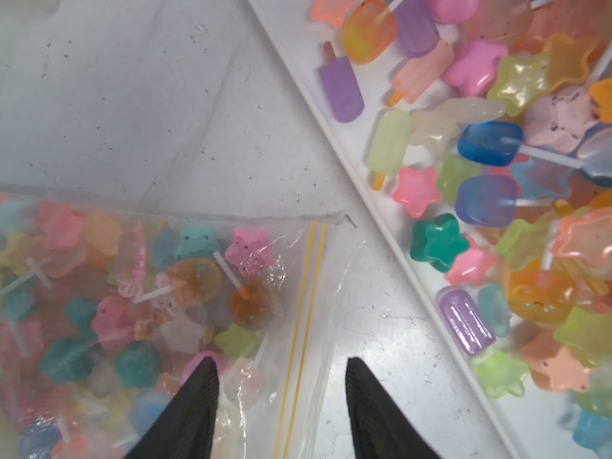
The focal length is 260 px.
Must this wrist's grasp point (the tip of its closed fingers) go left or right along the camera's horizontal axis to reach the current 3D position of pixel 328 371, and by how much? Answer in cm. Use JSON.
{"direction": "right", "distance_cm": 1.9}

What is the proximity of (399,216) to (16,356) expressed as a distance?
8.08 inches

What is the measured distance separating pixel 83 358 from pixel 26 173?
0.106 metres

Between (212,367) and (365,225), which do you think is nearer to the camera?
(212,367)

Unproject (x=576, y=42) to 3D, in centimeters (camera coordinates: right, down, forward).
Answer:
(10.3, -6.7, 10.6)

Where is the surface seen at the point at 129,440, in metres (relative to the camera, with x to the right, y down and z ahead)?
(-0.094, 0.105, 0.131)

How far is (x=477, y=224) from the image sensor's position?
113 millimetres

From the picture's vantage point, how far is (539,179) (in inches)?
4.35

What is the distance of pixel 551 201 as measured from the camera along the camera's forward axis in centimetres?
11.1

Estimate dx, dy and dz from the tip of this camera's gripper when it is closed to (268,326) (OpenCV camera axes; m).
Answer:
(-0.012, -0.003, 0.034)

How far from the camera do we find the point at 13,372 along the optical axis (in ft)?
0.405

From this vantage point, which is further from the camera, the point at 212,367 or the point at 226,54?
the point at 226,54

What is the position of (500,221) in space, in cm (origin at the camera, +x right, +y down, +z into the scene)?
(7.9, -0.3, 11.2)

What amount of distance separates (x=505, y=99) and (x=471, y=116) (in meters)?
0.013

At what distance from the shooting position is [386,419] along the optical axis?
6.9cm

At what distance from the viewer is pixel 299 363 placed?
0.137 meters

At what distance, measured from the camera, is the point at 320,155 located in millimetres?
130

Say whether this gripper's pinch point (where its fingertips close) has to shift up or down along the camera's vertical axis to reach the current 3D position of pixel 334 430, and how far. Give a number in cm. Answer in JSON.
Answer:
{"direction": "down", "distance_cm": 5.0}

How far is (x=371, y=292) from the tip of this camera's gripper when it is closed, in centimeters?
5.8

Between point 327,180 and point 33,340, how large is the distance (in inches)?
6.69

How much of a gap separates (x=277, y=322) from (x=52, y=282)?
117 millimetres

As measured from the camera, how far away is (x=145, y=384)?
12.4 centimetres

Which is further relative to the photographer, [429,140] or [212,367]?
[429,140]

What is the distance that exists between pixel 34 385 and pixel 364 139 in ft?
0.672

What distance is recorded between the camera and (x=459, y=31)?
0.117 m
